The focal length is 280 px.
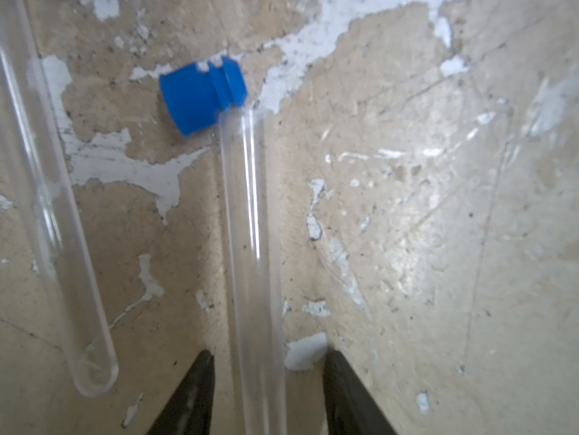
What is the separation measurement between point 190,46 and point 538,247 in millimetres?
117

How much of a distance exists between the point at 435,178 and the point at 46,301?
14.0cm

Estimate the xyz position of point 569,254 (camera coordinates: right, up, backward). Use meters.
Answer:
(0.082, -0.010, -0.090)

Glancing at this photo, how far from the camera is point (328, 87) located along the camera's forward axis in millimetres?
82

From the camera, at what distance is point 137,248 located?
94 millimetres

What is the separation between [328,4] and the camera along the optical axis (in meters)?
0.077

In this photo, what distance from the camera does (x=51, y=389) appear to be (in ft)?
0.352

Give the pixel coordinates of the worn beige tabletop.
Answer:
[478, 230]

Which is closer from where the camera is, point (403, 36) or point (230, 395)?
point (403, 36)

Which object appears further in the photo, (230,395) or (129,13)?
(230,395)

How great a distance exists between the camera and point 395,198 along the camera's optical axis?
0.088 m

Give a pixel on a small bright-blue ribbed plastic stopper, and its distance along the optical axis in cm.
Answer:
(202, 93), 7.6 cm

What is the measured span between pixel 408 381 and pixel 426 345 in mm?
14

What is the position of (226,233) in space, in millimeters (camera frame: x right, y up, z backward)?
(-21, -5, -92)

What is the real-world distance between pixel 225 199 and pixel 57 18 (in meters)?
0.072

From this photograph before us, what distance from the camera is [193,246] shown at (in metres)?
0.093

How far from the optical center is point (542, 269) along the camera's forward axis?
0.091 meters

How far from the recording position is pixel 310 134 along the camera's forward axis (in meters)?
0.084

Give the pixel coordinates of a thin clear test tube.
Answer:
(250, 244)
